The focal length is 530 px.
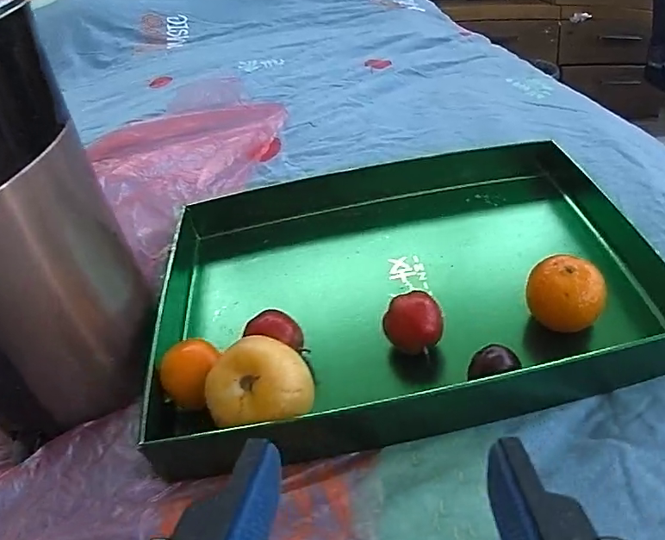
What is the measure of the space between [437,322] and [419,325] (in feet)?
0.04

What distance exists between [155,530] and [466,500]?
14.2 cm

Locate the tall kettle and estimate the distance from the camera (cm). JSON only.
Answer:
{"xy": [44, 253], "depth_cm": 23.8}

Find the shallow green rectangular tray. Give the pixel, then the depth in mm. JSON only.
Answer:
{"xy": [655, 352], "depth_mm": 232}

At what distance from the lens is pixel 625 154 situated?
0.42 metres

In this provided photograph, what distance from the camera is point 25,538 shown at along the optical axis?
21.5 centimetres

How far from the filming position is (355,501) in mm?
215

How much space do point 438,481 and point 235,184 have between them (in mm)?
323

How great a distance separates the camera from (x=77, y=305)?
26.2 centimetres

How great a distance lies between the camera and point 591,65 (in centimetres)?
152.1

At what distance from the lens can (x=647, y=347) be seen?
0.23 m

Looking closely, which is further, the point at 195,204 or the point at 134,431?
the point at 195,204

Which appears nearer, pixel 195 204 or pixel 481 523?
pixel 481 523

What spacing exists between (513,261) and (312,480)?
0.639 feet

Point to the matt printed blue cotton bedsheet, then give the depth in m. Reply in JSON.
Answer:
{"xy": [313, 80], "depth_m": 0.698}

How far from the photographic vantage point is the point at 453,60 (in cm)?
72.8

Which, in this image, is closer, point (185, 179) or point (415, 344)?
point (415, 344)

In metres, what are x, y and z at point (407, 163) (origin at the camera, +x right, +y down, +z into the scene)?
(0.057, -0.082, 0.399)

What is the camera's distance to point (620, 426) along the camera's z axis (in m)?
0.23

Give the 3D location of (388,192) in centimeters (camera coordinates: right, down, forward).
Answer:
(4.3, -6.1, 41.1)
